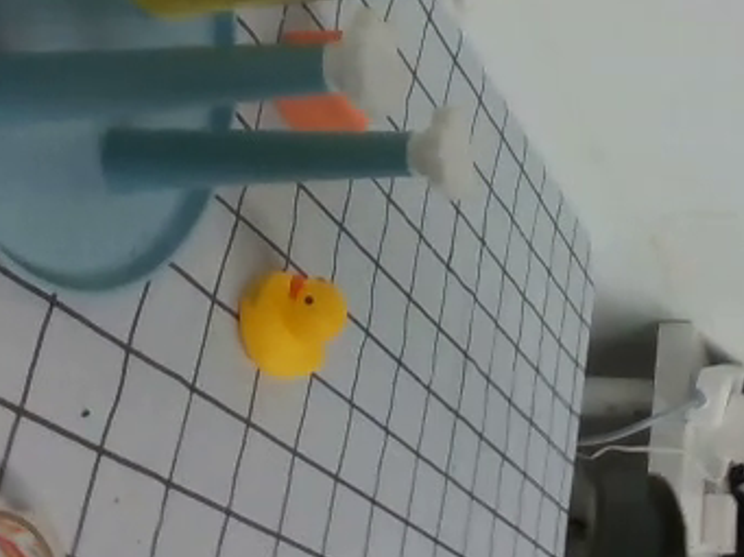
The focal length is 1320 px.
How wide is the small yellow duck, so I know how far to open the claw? 4.2 centimetres
